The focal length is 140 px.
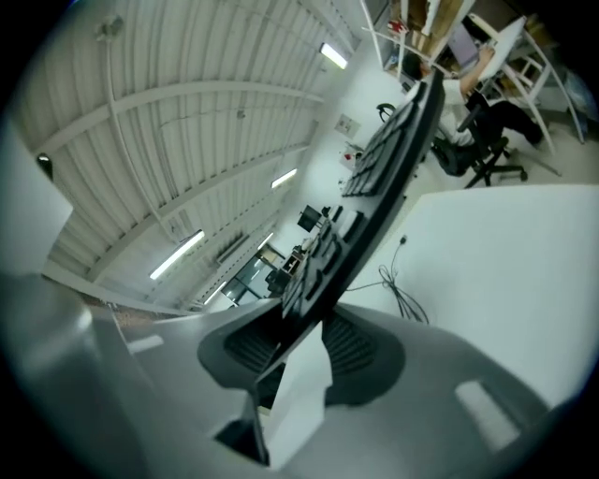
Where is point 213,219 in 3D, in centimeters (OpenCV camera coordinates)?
(-199.9, -34.8, 290.3)

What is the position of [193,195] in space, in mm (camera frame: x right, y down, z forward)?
(-1672, -611, 1824)

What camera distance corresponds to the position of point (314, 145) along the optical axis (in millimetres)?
3899

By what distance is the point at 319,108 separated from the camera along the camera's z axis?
3072mm

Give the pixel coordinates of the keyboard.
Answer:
(374, 178)

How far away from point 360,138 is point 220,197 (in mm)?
3633

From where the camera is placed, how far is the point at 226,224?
3.568m

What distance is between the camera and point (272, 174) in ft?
12.840

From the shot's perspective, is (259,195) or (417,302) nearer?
(417,302)

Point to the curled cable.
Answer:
[398, 291]

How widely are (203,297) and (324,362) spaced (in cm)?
535.5

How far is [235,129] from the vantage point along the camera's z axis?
5.981 ft

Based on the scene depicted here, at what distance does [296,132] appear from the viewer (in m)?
3.338

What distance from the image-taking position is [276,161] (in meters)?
3.583

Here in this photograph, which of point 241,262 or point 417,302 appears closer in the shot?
point 417,302

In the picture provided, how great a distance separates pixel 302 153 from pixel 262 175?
172.4 cm

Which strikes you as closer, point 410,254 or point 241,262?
point 410,254

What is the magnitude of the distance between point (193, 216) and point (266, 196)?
8.629 feet

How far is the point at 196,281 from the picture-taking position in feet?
11.812

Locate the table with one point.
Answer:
[505,271]
